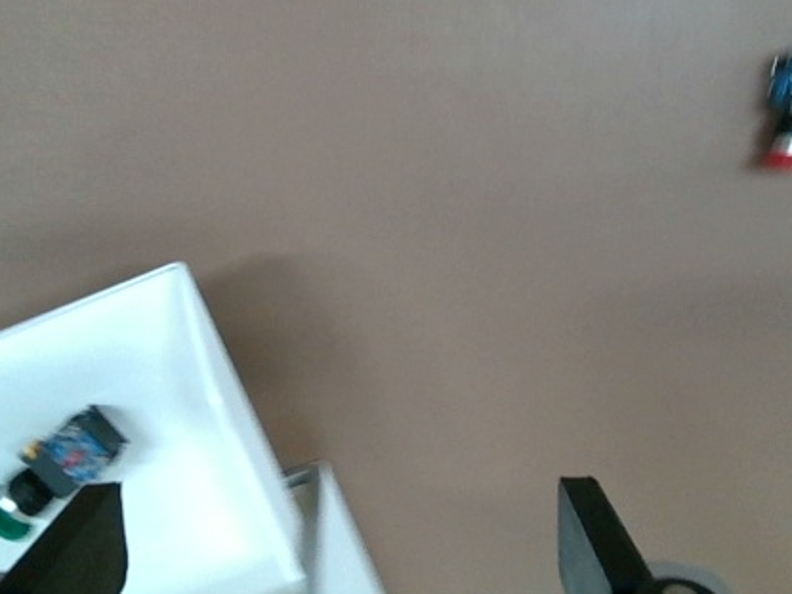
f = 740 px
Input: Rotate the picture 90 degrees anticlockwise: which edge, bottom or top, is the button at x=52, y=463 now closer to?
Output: bottom
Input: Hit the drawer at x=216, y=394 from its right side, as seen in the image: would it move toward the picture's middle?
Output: no
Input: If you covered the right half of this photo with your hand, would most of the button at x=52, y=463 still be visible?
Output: yes
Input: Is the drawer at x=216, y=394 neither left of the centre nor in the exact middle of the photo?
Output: no
